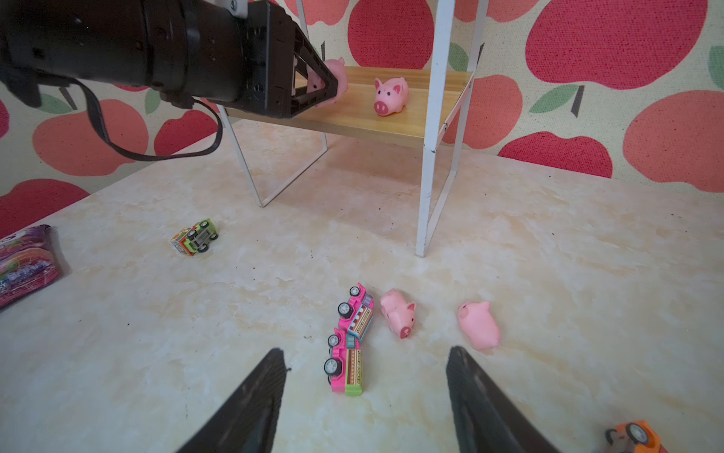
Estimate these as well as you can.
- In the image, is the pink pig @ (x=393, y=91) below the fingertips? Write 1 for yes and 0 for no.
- 0.
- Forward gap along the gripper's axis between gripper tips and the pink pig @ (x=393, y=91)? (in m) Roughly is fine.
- 0.23 m.
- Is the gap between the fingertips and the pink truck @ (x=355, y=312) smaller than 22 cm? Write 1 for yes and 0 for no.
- 1
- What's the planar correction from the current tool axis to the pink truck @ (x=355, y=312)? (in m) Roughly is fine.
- Left by 0.01 m; down by 0.11 m.
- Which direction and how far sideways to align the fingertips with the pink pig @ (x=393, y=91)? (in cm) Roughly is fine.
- Right by 3 cm.
